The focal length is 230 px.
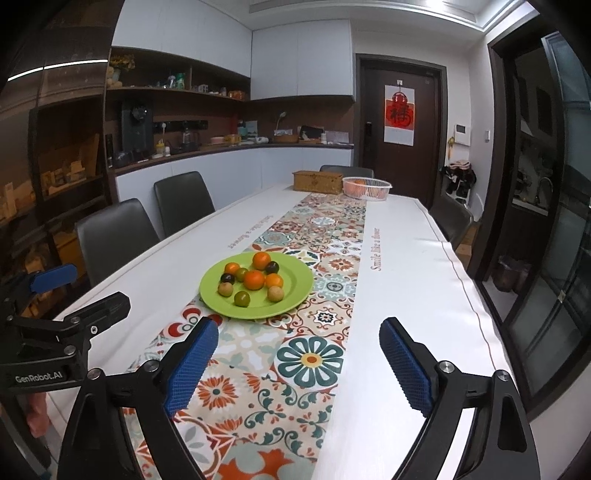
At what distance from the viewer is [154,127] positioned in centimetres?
124.2

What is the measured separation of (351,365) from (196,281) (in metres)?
0.350

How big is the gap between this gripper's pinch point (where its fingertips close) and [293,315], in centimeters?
24.8

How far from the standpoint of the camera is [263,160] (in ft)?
6.975

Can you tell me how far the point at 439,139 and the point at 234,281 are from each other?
244.3 centimetres

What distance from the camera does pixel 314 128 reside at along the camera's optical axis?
2055mm

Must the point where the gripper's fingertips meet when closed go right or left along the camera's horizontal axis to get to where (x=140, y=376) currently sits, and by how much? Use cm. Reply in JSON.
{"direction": "left", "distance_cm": 6.0}

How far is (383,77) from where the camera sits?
176.7cm

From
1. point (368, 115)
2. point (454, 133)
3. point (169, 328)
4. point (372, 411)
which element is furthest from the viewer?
point (368, 115)

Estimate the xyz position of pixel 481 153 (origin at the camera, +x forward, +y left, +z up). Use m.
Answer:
(1.416, -1.648, 0.917)

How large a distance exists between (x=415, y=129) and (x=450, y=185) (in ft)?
2.361

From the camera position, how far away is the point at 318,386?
0.820ft

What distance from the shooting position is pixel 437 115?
5.742 ft

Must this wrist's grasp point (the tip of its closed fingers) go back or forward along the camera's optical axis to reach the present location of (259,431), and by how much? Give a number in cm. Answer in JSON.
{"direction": "forward", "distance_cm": 6.3}

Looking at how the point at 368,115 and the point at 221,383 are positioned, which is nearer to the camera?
the point at 221,383

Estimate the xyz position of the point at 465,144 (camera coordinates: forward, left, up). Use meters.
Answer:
(1.648, -1.685, 1.115)

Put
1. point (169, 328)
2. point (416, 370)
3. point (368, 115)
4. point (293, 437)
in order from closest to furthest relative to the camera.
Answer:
point (416, 370) → point (293, 437) → point (169, 328) → point (368, 115)

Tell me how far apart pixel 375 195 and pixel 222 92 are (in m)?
1.907

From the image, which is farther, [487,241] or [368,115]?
[368,115]

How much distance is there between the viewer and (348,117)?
1941mm

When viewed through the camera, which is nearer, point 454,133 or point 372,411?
point 372,411

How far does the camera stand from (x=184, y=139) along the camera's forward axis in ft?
4.929

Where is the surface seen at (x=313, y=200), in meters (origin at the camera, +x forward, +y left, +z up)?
(1.017, -0.066, 0.243)

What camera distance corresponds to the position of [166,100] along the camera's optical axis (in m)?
1.235

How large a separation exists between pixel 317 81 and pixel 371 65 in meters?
0.794

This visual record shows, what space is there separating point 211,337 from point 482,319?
18.07 inches

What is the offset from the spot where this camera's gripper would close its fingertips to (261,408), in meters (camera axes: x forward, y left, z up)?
(0.090, 0.045, -0.145)
